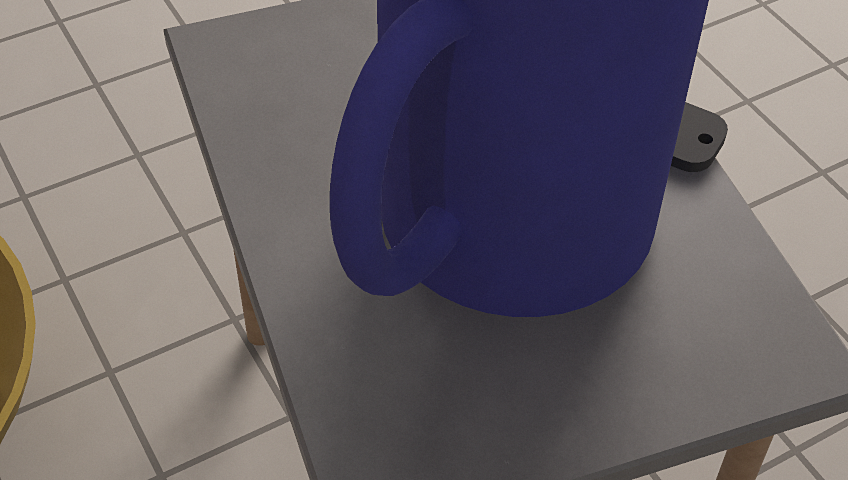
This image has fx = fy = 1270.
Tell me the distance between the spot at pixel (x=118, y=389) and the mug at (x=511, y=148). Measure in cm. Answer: 23.9
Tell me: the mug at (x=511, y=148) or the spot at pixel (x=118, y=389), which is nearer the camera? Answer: mug at (x=511, y=148)
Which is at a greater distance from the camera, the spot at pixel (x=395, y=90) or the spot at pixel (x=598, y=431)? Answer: spot at pixel (x=598, y=431)
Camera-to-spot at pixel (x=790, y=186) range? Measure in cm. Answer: 52.1
